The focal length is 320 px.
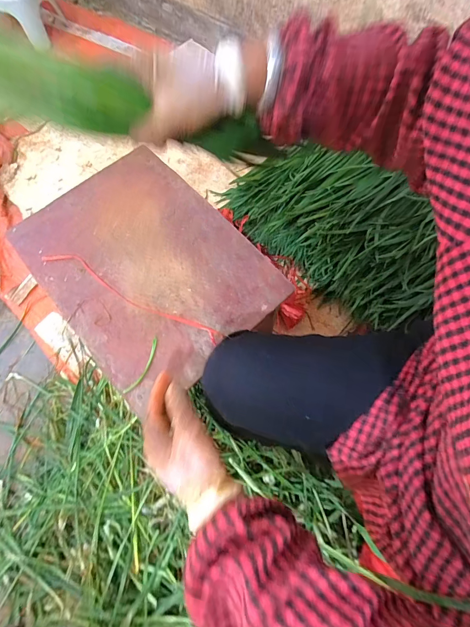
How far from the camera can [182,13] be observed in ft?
4.460

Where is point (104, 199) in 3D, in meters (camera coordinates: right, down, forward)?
(-0.261, -0.229, 0.608)

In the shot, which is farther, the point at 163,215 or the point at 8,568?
the point at 8,568

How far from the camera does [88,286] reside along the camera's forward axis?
0.542m

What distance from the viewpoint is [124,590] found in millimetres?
582

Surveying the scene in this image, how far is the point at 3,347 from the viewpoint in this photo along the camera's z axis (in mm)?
863

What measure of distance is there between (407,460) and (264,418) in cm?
14.5

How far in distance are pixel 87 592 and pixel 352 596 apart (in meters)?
0.565

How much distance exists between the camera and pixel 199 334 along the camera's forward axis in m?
0.516

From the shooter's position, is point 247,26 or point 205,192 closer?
point 205,192

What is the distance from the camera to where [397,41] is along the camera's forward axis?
26.3 centimetres

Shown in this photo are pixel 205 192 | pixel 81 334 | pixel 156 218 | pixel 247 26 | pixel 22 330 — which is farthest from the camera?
pixel 247 26

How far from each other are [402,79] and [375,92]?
0.073 feet

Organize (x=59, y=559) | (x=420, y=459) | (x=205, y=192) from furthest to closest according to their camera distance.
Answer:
(x=205, y=192), (x=59, y=559), (x=420, y=459)

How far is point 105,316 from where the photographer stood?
525mm

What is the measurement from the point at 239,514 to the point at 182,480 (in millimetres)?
63

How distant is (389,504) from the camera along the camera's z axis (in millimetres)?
362

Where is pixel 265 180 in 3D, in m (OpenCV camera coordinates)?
(0.086, -0.387, 0.894)

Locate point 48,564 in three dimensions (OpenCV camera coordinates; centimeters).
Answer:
(-35.6, 47.0, 65.2)

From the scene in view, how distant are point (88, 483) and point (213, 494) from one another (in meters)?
0.469

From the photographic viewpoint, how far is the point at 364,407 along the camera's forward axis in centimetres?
36.7

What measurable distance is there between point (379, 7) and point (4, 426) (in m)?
1.541

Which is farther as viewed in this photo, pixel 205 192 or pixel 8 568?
pixel 205 192
